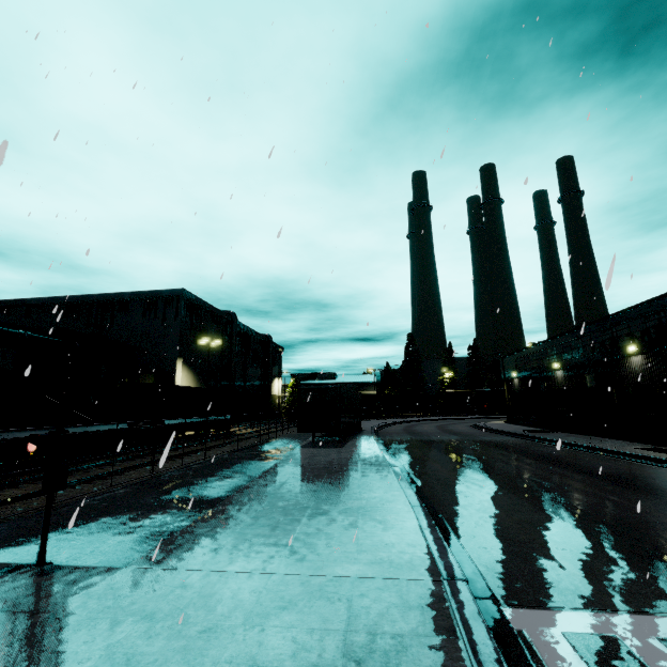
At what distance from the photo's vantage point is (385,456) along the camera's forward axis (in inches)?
644

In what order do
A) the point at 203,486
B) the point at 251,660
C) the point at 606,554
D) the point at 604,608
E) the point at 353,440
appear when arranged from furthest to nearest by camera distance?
the point at 353,440 → the point at 203,486 → the point at 606,554 → the point at 604,608 → the point at 251,660

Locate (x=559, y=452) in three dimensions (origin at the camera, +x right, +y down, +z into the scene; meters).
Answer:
(12.41, 6.69, 18.65)

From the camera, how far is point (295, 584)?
4.88 meters

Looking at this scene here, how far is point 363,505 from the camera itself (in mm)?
8655

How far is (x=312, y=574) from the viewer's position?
202 inches

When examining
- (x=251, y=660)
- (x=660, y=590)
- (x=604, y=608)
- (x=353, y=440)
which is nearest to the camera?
(x=251, y=660)

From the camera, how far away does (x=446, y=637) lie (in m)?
3.70

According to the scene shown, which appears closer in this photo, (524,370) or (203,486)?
(203,486)

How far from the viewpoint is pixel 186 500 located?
1071 cm

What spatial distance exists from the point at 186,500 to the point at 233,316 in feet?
136

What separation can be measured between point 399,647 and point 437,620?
0.69 metres

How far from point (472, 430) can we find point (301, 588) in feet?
112

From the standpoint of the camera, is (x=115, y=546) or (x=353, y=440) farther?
(x=353, y=440)

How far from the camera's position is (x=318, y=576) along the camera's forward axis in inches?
200

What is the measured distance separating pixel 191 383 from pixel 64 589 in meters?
38.5

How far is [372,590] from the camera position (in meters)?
4.67

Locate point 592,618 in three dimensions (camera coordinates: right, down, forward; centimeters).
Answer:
(338, 375, 440)

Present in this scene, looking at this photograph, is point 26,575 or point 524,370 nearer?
point 26,575

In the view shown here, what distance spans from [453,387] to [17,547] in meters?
75.6

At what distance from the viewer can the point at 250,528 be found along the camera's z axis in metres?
7.13

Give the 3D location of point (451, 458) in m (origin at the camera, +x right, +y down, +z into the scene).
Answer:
(6.09, 6.55, 17.52)

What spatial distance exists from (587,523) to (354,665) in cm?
731
